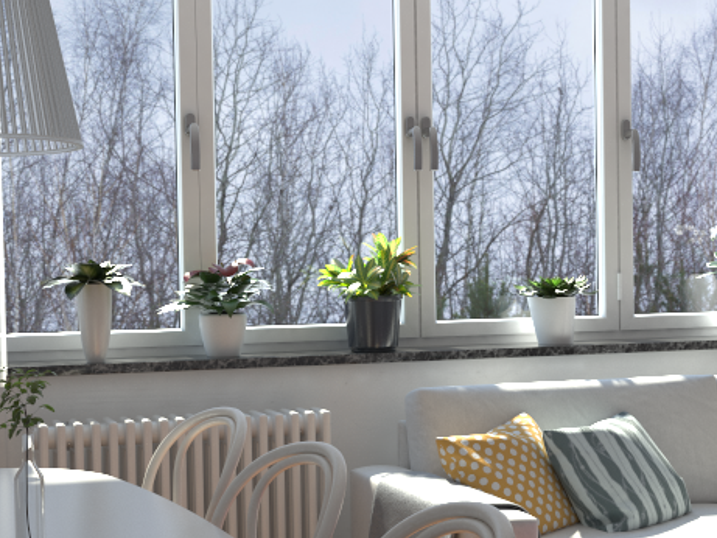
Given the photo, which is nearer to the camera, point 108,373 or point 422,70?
point 108,373

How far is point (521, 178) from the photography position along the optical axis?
486cm

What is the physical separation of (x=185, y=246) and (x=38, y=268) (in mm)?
473

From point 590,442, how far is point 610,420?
234 millimetres

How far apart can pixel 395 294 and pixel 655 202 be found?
1.17 m

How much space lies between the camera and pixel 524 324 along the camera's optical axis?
4.82 metres

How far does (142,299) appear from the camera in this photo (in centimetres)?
442

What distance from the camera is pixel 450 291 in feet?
15.6

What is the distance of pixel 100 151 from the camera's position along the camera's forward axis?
4.38 meters

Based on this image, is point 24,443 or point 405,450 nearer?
point 24,443

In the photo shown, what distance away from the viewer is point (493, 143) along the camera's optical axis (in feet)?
15.8

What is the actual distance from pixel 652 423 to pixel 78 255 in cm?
187

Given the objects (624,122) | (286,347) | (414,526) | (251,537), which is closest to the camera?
(414,526)

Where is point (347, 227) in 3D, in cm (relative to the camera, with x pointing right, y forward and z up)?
(-4, 465, 14)

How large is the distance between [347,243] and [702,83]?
148 centimetres

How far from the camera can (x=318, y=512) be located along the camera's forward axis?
4195 mm

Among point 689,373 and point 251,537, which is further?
point 689,373

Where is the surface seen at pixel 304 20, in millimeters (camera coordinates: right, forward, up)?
(-182, 4599, 823)

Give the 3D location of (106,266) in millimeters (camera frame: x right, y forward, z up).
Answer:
(-757, 4119, 7)

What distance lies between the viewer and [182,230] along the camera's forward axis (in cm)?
442

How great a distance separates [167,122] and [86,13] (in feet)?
1.39

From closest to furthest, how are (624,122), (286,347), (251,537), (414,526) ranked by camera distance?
1. (414,526)
2. (251,537)
3. (286,347)
4. (624,122)

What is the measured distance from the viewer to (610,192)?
16.2 feet
